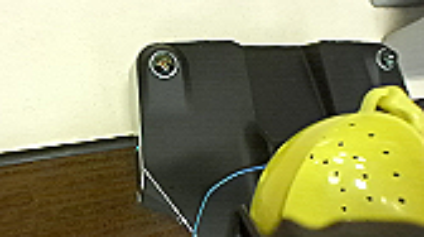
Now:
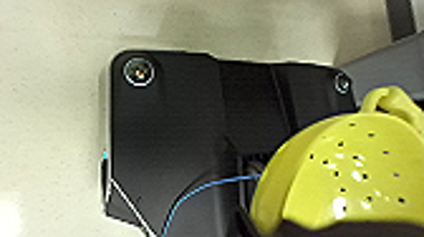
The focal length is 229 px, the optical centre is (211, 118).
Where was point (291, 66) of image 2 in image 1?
[325, 46]
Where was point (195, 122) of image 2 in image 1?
[222, 111]
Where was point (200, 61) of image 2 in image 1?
[225, 49]
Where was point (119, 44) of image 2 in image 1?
[147, 40]
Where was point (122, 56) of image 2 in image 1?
[147, 51]
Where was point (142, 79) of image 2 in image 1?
[167, 70]
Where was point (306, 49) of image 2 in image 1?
[342, 27]
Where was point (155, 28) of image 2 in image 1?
[180, 22]
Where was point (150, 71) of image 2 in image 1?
[174, 62]
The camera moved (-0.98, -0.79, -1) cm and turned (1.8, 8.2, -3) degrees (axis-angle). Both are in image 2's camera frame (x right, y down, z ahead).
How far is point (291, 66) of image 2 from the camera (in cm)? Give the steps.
Match in image 1: (325, 46)
Lens distortion: small
Without the rotation = (325, 46) rotated by (-1.8, -8.2, 3) degrees = (289, 63)
Parallax in y = 63 − 66 = -3 px, too small to triangulate
Depth ≈ 59.7 cm
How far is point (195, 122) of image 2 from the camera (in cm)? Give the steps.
Match in image 1: (222, 111)
Lens distortion: small
Without the rotation = (222, 111) rotated by (-1.8, -8.2, 3) degrees = (189, 118)
Parallax in x = 189 − 195 = -6 px, too small to triangulate
Depth ≈ 45.7 cm
